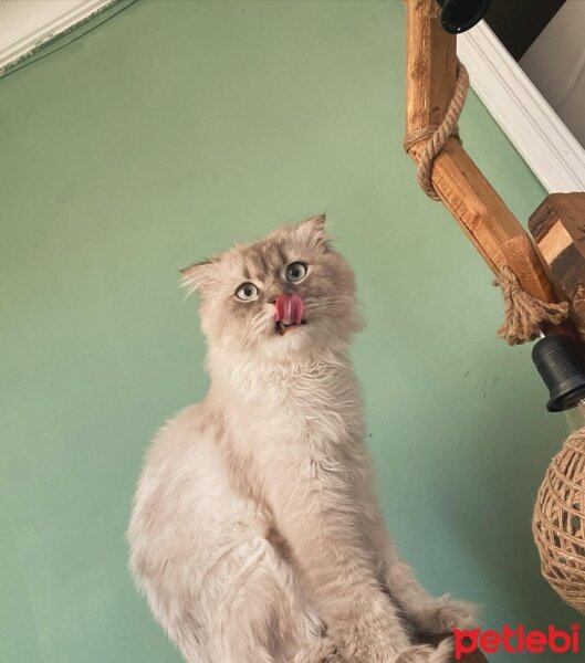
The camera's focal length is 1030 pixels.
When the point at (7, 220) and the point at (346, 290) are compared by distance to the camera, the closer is the point at (346, 290).
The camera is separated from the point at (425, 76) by 76.0 centimetres.
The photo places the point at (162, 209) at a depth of 107.4 centimetres.
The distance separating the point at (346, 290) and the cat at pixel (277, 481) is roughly 18.1 centimetres.
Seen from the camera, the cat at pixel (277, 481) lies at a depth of 76.8 centimetres.
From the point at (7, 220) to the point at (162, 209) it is 16.5 centimetres.
